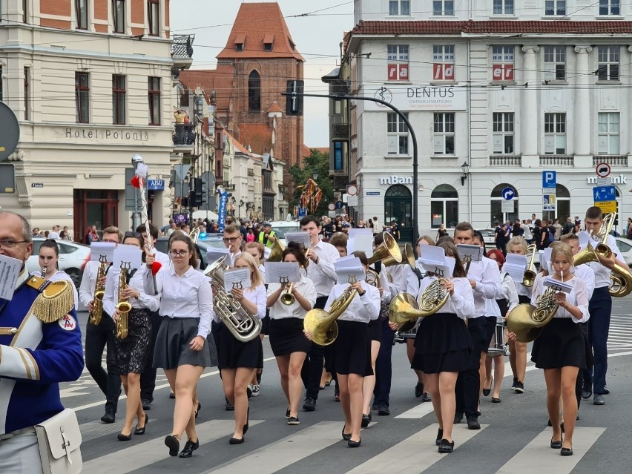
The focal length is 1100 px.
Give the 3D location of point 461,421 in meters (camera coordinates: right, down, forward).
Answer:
(1.43, 1.82, 10.84)

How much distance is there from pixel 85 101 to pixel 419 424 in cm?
3253

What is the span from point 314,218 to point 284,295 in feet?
6.64

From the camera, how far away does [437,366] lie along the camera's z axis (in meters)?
9.44

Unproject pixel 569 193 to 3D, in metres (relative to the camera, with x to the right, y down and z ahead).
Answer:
(12.40, -2.14, 53.75)

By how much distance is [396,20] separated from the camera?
178 feet

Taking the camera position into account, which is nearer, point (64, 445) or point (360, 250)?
point (64, 445)

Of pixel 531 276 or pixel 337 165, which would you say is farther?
pixel 337 165

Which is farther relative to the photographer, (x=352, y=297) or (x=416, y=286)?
(x=416, y=286)

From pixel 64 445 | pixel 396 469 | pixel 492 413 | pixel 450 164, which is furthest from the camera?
pixel 450 164

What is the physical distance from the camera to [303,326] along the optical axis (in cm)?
1034

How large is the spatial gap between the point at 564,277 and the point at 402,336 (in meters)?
3.07

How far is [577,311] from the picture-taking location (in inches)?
359

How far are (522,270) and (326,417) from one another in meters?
2.54

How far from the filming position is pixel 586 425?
10477 mm

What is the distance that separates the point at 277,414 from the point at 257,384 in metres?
1.61

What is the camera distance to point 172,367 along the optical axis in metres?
9.25

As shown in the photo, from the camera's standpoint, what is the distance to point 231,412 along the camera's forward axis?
11727 mm

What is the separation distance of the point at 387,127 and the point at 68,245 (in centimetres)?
2915

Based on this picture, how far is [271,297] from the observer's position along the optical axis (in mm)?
10992

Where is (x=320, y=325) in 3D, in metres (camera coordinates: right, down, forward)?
(0.04, 0.78, 9.74)

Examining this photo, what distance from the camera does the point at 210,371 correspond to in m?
15.2

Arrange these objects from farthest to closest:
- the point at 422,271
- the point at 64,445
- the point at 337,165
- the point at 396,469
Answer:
the point at 337,165 > the point at 422,271 > the point at 396,469 > the point at 64,445
